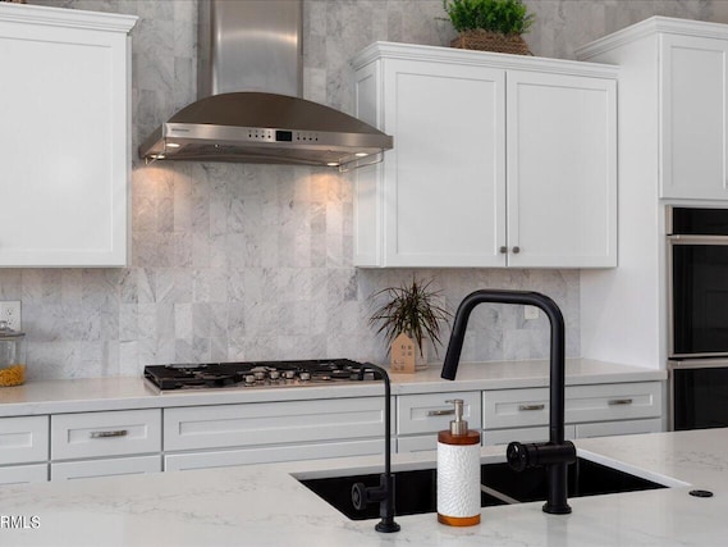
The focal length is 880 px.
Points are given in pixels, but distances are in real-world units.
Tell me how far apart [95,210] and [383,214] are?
118 centimetres

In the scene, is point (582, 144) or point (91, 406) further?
point (582, 144)

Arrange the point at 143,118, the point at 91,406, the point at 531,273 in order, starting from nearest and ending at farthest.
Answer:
the point at 91,406, the point at 143,118, the point at 531,273

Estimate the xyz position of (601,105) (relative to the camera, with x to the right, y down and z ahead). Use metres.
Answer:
(1.12, -0.79, 4.17)

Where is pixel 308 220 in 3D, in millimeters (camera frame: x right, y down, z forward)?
(-249, -237, 3995)

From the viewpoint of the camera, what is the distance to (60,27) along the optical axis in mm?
3253

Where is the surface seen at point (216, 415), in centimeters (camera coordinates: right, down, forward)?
(-53, 51, 320)

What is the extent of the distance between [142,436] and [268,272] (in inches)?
41.7

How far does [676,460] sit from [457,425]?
83cm

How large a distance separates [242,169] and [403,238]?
77 centimetres

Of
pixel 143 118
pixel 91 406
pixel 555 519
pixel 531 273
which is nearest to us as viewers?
pixel 555 519

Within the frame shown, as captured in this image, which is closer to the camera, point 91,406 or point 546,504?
point 546,504

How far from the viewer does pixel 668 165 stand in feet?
13.0

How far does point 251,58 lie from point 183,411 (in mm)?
1441

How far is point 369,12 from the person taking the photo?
13.5 ft

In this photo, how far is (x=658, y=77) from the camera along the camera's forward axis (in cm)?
394

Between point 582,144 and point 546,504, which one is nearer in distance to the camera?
point 546,504

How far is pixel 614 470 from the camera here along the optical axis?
2131 mm

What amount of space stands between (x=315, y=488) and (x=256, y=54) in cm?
211

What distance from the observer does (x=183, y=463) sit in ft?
10.4

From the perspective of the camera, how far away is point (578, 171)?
4.12 metres

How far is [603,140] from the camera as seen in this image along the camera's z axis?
418 cm

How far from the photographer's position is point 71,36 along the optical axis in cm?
327
